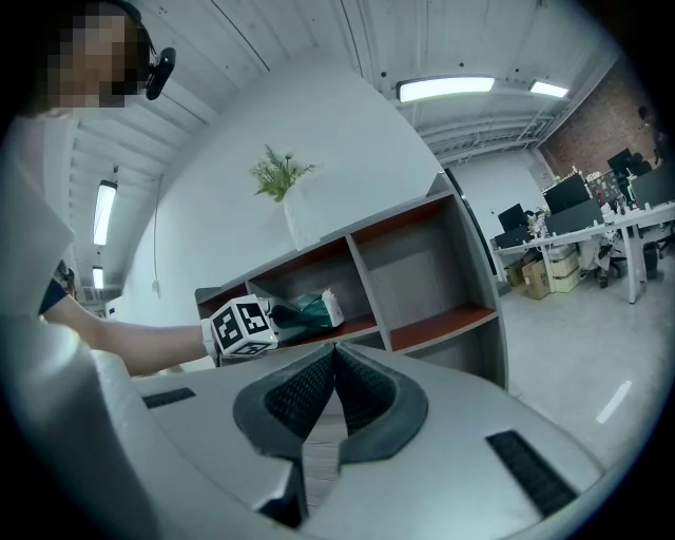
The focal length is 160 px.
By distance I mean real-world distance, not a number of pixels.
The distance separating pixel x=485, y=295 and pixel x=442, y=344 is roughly 19.4cm.
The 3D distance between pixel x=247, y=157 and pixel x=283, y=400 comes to 91.5cm.
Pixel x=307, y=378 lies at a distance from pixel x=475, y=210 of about 388.8cm.
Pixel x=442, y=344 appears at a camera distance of 38.9cm.
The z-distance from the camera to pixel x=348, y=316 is 46.6cm.
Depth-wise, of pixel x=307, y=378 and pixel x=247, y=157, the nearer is pixel x=307, y=378.
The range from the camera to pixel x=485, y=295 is 28.4cm.
